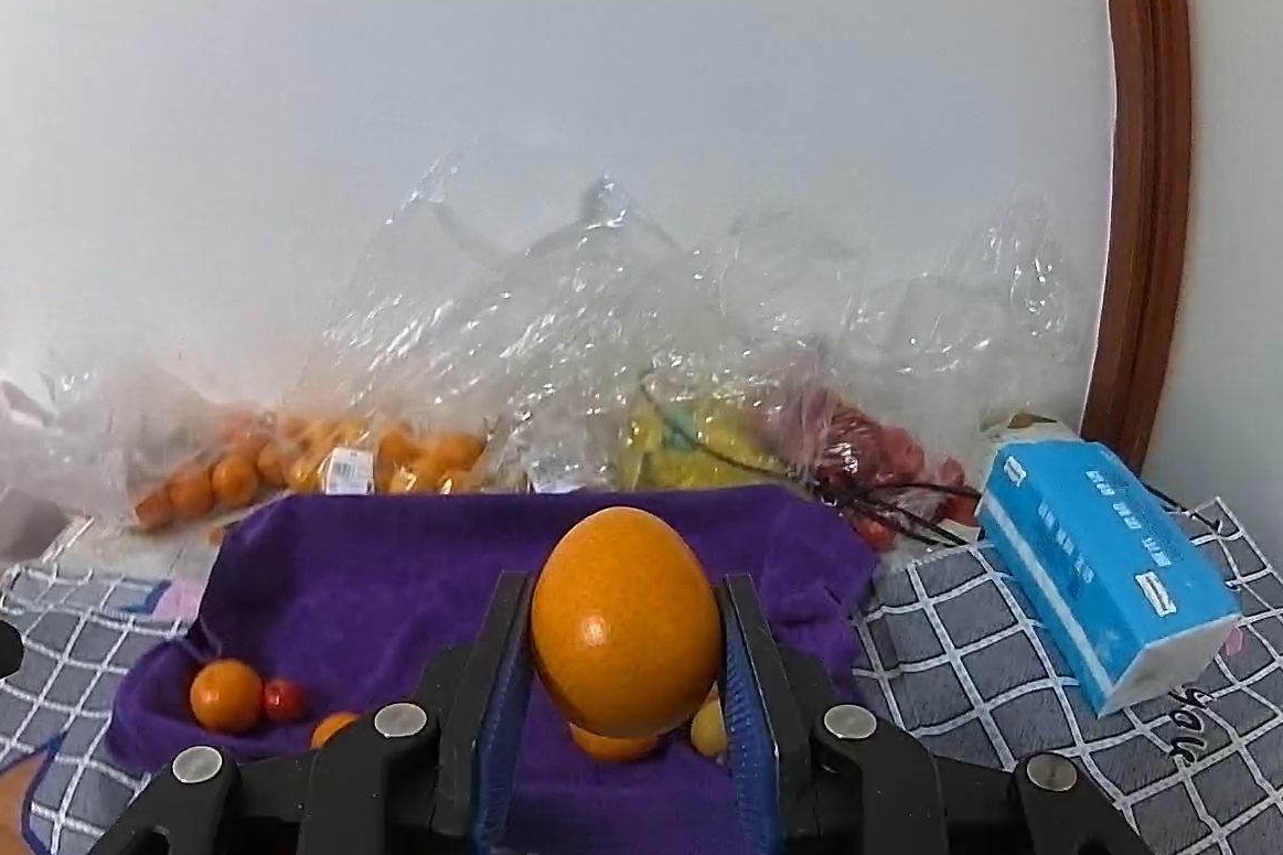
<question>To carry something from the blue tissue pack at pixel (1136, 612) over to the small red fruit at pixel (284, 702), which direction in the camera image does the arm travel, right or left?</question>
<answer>left</answer>
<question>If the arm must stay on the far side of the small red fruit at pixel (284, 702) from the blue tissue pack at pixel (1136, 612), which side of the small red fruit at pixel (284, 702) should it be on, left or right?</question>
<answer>left</answer>
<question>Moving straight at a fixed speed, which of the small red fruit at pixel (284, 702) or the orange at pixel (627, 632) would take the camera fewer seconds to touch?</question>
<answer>the orange</answer>
